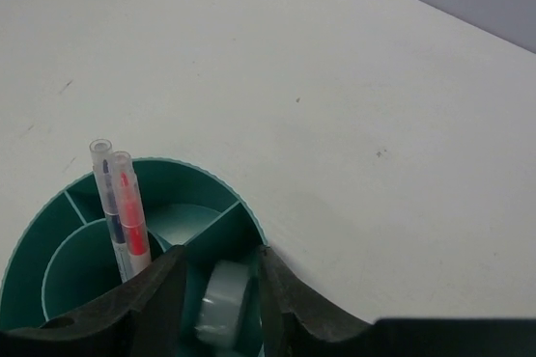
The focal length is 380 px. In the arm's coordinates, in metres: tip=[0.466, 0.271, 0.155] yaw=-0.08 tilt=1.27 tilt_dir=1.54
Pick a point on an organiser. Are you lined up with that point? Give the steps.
Organiser: at (34, 253)
Spot straight below the gripper: (242, 283)
Gap right in the picture ≈ -0.121 m
Gap up in the picture ≈ 0.019 m
Picture right, in the arm's axes = (cos(yaw), sin(yaw)) = (cos(-0.08), sin(-0.08)) = (0.997, -0.080)
Picture up, in the arm's axes = (-sin(yaw), cos(yaw)) = (0.080, 0.997)
Move = gap right * picture right + gap up * picture up = -0.121 * (0.997, -0.080) + 0.019 * (0.080, 0.997) = (-0.119, 0.029) m
Goal = tip + move = (0.466, 0.271) + (-0.119, 0.029) = (0.347, 0.300) m
Length of the move = sqrt((-0.119)^2 + 0.029^2) = 0.122 m
Lined up (within 0.02 m)? 0.122 >= 0.02, so no
